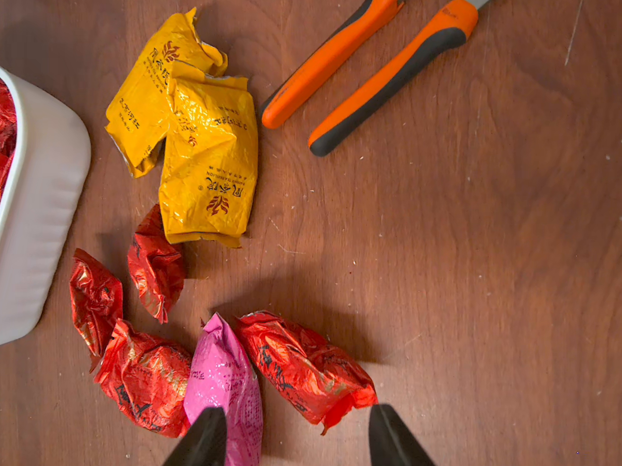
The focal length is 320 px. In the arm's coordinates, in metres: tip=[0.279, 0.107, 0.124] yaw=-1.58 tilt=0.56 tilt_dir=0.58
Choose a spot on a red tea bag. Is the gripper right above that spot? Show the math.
Red tea bag: at (316, 375)
Where the gripper would land: (362, 330)
Offset right in the image ≈ -0.020 m
Offset up in the image ≈ -0.017 m
Image right, in the arm's axes = (cos(yaw), sin(yaw)) = (cos(-1.58), sin(-1.58)) = (-0.009, -1.000)
Image up, in the arm's axes = (-sin(yaw), cos(yaw)) = (1.000, -0.009)
Move = offset right × image right + offset up × image up = -0.020 × (-0.009, -1.000) + (-0.017) × (1.000, -0.009) = (-0.017, 0.020) m
Goal = tip + move = (0.279, 0.107) + (-0.017, 0.020) = (0.262, 0.127) m
Distance to move = √((-0.017)² + 0.020²) = 0.026 m
Lined up (within 0.02 m)? 0.026 ≥ 0.02, so no
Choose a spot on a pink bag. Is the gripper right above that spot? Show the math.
Pink bag: at (221, 378)
Where the gripper would land: (362, 330)
Offset right in the image ≈ -0.077 m
Offset up in the image ≈ -0.025 m
Image right, in the arm's axes = (cos(yaw), sin(yaw)) = (cos(-1.58), sin(-1.58)) = (-0.009, -1.000)
Image up, in the arm's axes = (-sin(yaw), cos(yaw)) = (1.000, -0.009)
Move = offset right × image right + offset up × image up = -0.077 × (-0.009, -1.000) + (-0.025) × (1.000, -0.009) = (-0.024, 0.077) m
Goal = tip + move = (0.279, 0.107) + (-0.024, 0.077) = (0.255, 0.184) m
Distance to move = √((-0.024)² + 0.077²) = 0.081 m
Lined up (within 0.02 m)? 0.081 ≥ 0.02, so no
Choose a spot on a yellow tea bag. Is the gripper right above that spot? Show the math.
Yellow tea bag: at (208, 178)
Where the gripper would land: (362, 330)
Offset right in the image ≈ -0.085 m
Offset up in the image ≈ 0.087 m
Image right, in the arm's axes = (cos(yaw), sin(yaw)) = (cos(-1.58), sin(-1.58)) = (-0.009, -1.000)
Image up, in the arm's axes = (-sin(yaw), cos(yaw)) = (1.000, -0.009)
Move = offset right × image right + offset up × image up = -0.085 × (-0.009, -1.000) + 0.087 × (1.000, -0.009) = (0.088, 0.084) m
Goal = tip + move = (0.279, 0.107) + (0.088, 0.084) = (0.367, 0.191) m
Distance to move = √(0.088² + 0.084²) = 0.122 m
Lined up (within 0.02 m)? 0.122 ≥ 0.02, so no
